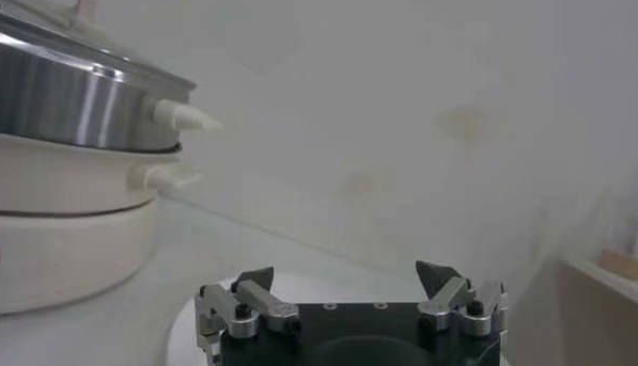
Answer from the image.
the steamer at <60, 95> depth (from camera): 25.2 cm
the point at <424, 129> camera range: 67.0 cm
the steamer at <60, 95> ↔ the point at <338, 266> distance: 48.2 cm
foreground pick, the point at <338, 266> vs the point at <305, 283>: The point at <305, 283>
